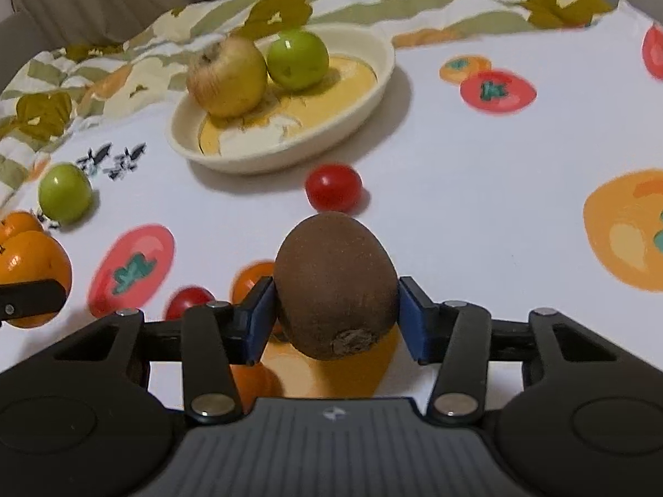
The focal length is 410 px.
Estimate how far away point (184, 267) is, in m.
0.258
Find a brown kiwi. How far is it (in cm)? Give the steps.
Position in the image: (333, 272)
Edges: (277, 293), (396, 276)
Span in the image = sqrt((396 - 277)^2 + (293 - 276)^2) = 120 px
True span ≈ 3.9 cm
Depth = focal length * true span / span in the image = 410 * 3.9 / 120 = 13.3 cm
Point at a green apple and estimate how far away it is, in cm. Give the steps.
Position in the image: (299, 55)
Edges: (267, 59), (329, 59)
Span in the image = 329 - 267 = 62 px
True span ≈ 5.3 cm
Depth = focal length * true span / span in the image = 410 * 5.3 / 62 = 35.0 cm
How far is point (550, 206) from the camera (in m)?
0.210
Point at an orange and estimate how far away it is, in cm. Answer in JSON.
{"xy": [16, 220], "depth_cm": 30.1}
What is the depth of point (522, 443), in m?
0.045
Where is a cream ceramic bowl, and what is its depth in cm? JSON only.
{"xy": [367, 45], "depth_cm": 35.3}
